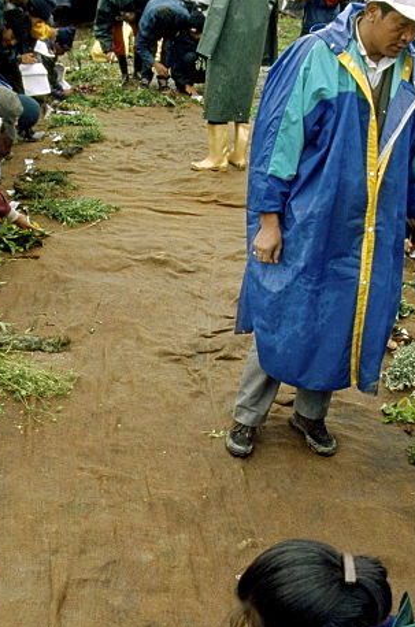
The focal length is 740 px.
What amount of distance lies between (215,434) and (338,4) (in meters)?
8.07

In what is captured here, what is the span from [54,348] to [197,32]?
677 centimetres

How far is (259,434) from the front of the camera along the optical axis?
13.3ft

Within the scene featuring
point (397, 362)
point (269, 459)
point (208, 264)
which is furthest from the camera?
point (208, 264)

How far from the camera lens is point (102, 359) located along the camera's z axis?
4607 mm

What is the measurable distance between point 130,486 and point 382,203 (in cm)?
178

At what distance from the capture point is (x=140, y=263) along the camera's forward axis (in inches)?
231

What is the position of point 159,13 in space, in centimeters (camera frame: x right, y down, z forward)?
(-61, -369, 942)

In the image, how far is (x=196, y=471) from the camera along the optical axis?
147 inches

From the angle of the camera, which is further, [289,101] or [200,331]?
[200,331]

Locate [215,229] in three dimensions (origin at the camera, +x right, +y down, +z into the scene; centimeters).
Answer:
(6, -73, 658)

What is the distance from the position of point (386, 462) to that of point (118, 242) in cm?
308

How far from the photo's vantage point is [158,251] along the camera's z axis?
607 centimetres

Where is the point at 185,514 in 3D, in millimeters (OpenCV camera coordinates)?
(-106, 963, 3445)

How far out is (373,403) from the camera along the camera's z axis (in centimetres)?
453

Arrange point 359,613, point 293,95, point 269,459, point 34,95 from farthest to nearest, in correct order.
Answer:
1. point 34,95
2. point 269,459
3. point 293,95
4. point 359,613

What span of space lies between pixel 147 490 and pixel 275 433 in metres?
0.88

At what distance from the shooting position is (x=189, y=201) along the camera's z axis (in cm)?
709

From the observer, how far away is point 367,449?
4.07 metres

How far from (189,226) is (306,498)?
3478mm

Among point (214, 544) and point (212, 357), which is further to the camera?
point (212, 357)

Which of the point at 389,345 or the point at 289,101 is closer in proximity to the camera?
the point at 289,101

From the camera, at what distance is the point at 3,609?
9.13 feet
